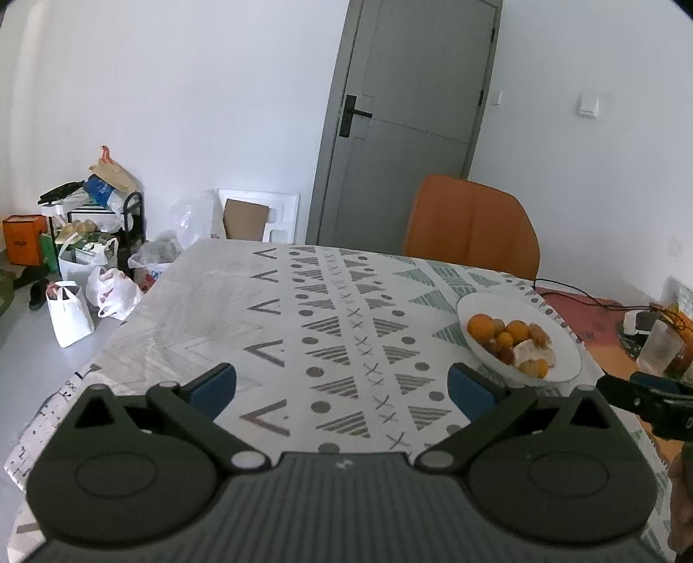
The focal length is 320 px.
As the crow flies, point <493, 65> to the grey door at pixel <407, 130> is 73.4 cm.
The picture puts point <170, 147> at a depth of 144.0 cm.
Relative to the camera, point <321, 447> sits at a depth of 23.5 cm.
Out of point <383, 395> and the grey door at pixel <407, 130>, the one further from the camera is the grey door at pixel <407, 130>.
